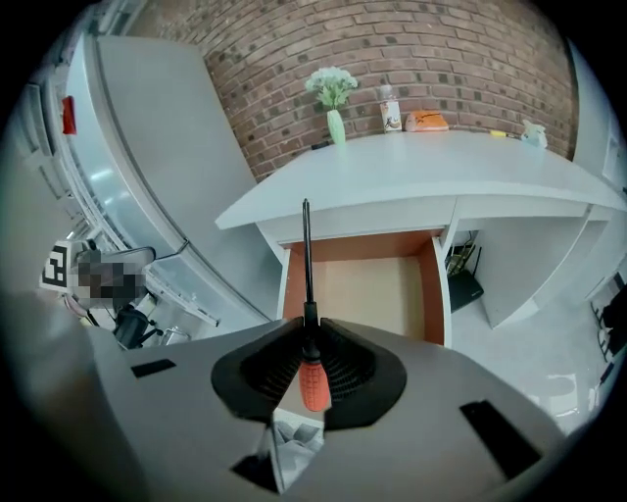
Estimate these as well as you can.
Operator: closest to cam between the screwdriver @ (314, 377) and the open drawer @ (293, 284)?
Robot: the screwdriver
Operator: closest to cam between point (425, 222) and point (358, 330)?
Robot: point (358, 330)
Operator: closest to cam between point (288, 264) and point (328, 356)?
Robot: point (328, 356)
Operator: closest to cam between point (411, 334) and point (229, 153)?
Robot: point (411, 334)
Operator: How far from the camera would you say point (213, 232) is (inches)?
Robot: 18.4 in
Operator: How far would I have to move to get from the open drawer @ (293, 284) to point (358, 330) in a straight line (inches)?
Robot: 9.6 in
